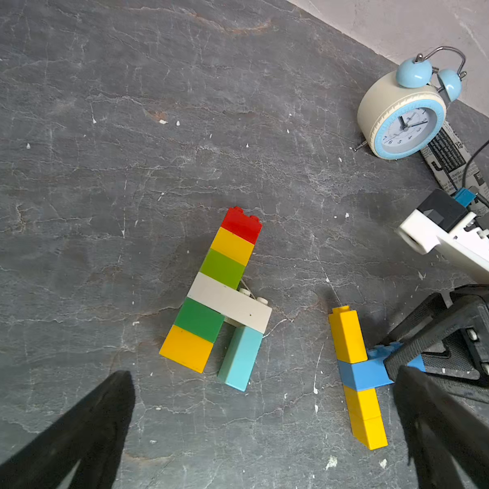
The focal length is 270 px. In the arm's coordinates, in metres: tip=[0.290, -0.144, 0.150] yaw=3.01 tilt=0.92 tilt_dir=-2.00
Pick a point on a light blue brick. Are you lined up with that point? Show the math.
Light blue brick: pixel (240, 360)
Going straight down, the gripper lands at: (202, 371)
Error right in the picture ≈ 0.021 m
Error up in the picture ≈ 0.009 m
Picture right, in the arm's axes = (cos(yaw), sin(yaw)) = (cos(3.01), sin(3.01)) = (-0.991, 0.131)
Picture up, in the arm's axes = (-sin(yaw), cos(yaw)) = (-0.131, -0.991)
Move = error right × picture right + error up × picture up = 0.021 × (-0.991, 0.131) + 0.009 × (-0.131, -0.991) = (-0.022, -0.006) m
Goal = tip + move = (0.290, -0.144) + (-0.022, -0.006) = (0.268, -0.150) m
Length of the move = √((-0.022)² + (-0.006)²) = 0.023 m
Lined up (within 0.02 m)? 0.023 ≥ 0.02, so no
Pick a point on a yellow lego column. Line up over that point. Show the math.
Yellow lego column: pixel (349, 334)
Going straight down, the gripper lands at: (202, 371)
Error right in the picture ≈ 0.119 m
Error up in the picture ≈ 0.027 m
Picture right, in the arm's axes = (cos(yaw), sin(yaw)) = (cos(3.01), sin(3.01)) = (-0.991, 0.131)
Picture up, in the arm's axes = (-sin(yaw), cos(yaw)) = (-0.131, -0.991)
Move = error right × picture right + error up × picture up = 0.119 × (-0.991, 0.131) + 0.027 × (-0.131, -0.991) = (-0.121, -0.011) m
Goal = tip + move = (0.290, -0.144) + (-0.121, -0.011) = (0.169, -0.155) m
Length of the move = √((-0.121)² + (-0.011)²) = 0.121 m
Lined up to begin with (within 0.02 m)? 0.121 ≥ 0.02, so no
